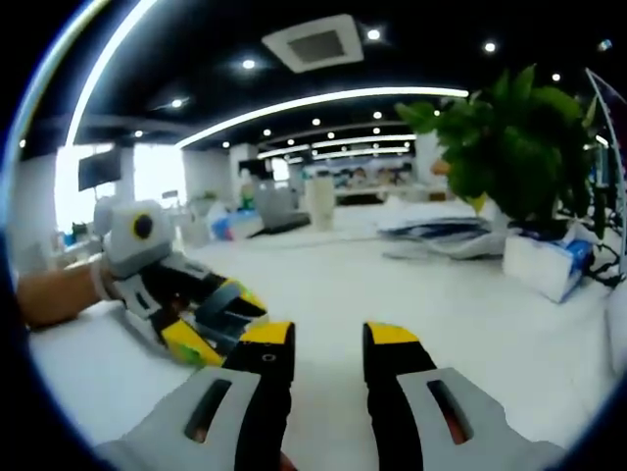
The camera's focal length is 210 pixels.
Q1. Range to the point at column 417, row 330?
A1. Around 138 millimeters.

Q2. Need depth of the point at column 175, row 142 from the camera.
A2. The point at column 175, row 142 sits about 3936 millimeters away.

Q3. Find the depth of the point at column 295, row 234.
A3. Approximately 523 millimeters.

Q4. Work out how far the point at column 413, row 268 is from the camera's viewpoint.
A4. Roughly 251 millimeters.

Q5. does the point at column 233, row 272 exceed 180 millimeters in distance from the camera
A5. yes

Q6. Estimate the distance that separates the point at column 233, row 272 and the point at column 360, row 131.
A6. Approximately 5573 millimeters.

